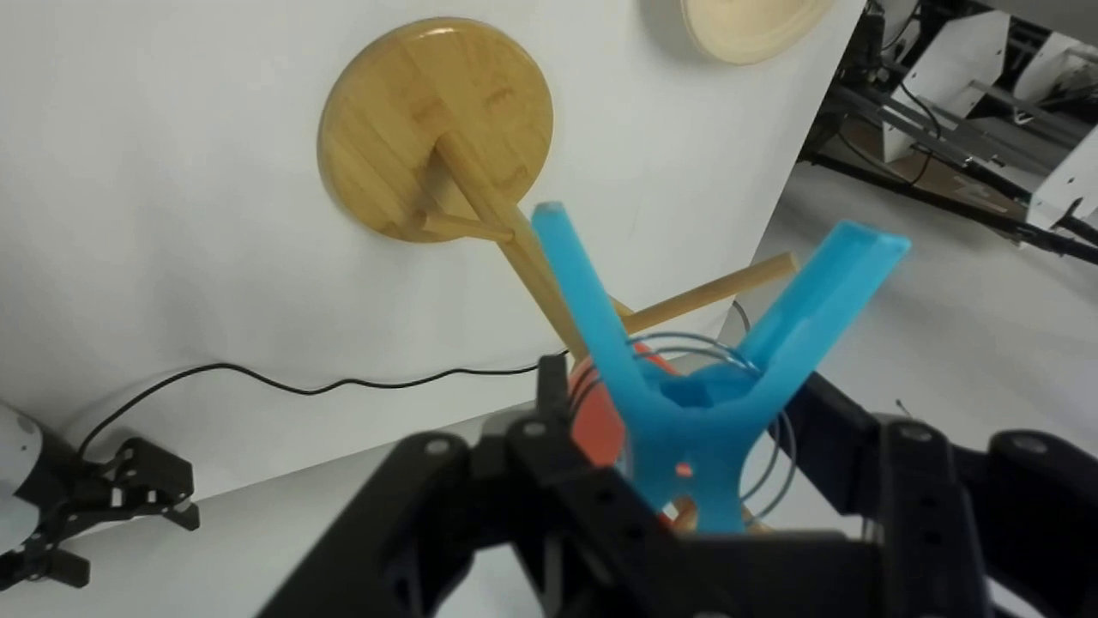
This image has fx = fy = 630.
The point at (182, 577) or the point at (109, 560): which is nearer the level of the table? the point at (109, 560)
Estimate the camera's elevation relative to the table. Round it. approx. 38 centimeters
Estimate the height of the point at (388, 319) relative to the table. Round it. approx. 0 centimeters
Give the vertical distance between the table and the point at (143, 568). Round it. approx. 3 centimeters
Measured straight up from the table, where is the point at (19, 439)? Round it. approx. 4 centimeters
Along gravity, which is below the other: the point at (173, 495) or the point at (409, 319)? the point at (409, 319)
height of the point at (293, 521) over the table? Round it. approx. 3 centimeters
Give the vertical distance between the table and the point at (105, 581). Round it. approx. 3 centimeters
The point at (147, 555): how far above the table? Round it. approx. 2 centimeters
